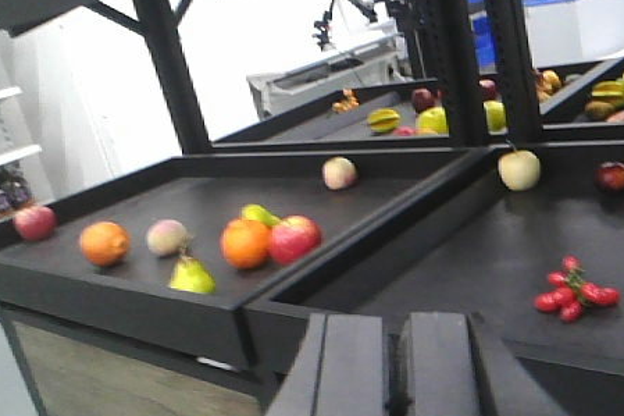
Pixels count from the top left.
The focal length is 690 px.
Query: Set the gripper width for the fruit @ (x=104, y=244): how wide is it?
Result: 0.09 m
